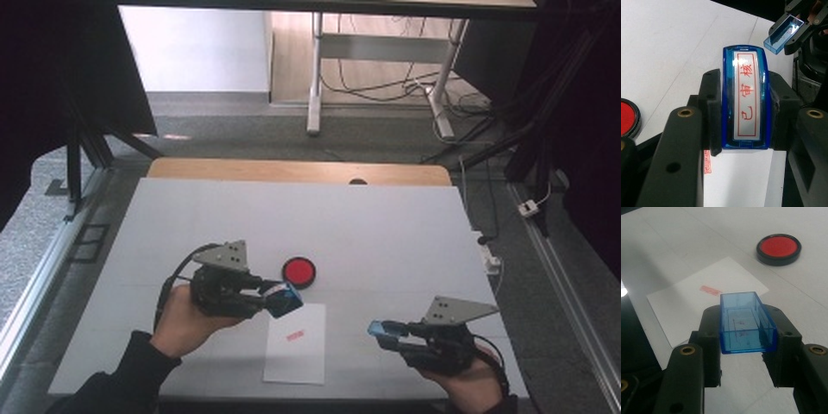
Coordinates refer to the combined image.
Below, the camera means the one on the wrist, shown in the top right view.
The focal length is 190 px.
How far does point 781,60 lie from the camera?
397mm

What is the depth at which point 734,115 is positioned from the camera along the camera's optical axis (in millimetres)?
97

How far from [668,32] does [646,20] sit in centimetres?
5.3

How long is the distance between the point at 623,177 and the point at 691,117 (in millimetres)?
32

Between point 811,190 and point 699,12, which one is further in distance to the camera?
point 699,12

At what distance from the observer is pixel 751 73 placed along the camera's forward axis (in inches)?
3.95

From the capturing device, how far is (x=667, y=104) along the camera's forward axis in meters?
0.28

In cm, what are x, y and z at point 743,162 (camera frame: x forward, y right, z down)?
(25.0, 2.6, 7.9)

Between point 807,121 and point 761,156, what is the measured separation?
0.20m

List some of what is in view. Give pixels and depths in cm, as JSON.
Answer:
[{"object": "blue stamp", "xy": [745, 99], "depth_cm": 9.6}]

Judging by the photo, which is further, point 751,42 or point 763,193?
point 751,42

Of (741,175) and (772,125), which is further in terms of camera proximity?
(741,175)

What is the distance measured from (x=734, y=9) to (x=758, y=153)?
1.250 feet

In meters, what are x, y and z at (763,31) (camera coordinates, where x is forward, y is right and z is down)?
(0.447, 0.094, -0.173)

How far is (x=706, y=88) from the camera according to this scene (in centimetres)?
9.5

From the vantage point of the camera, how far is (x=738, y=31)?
0.43 meters

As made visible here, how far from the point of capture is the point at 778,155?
0.874ft

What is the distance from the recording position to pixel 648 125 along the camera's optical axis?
9.99 inches
